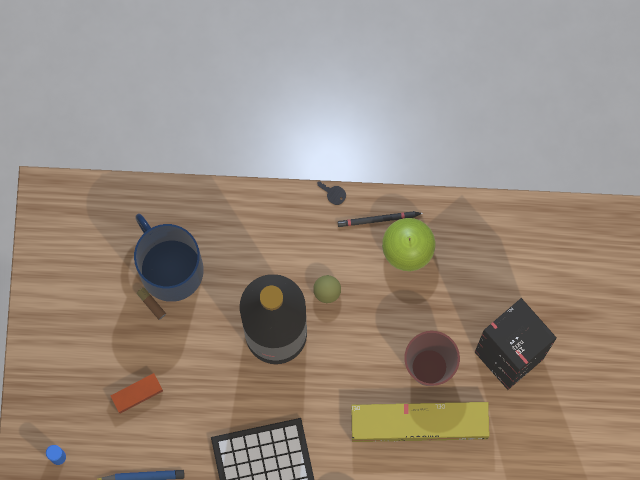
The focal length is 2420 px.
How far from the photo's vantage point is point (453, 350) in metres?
3.358

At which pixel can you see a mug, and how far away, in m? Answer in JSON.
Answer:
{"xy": [168, 261], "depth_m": 3.455}

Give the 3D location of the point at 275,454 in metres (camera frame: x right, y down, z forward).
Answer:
(-0.062, 0.301, 3.392)

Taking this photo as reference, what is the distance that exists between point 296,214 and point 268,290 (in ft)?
1.159

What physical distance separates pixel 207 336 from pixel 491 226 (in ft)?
1.429

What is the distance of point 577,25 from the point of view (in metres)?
4.403

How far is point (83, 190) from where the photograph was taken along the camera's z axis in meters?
3.479

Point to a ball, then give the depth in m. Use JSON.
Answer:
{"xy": [327, 289], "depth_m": 3.411}

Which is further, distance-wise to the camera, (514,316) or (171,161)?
(171,161)

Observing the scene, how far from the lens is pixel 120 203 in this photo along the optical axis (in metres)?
3.475

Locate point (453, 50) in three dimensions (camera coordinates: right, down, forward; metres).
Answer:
(0.242, -0.344, 4.395)

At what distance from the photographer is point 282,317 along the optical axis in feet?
10.403

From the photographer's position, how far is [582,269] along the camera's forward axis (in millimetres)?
3456

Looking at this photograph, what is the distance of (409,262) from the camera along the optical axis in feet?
11.154

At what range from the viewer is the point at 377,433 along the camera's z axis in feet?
11.061

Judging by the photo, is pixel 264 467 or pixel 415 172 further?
pixel 415 172

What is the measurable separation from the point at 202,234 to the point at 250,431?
0.294 metres

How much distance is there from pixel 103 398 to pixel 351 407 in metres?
0.352
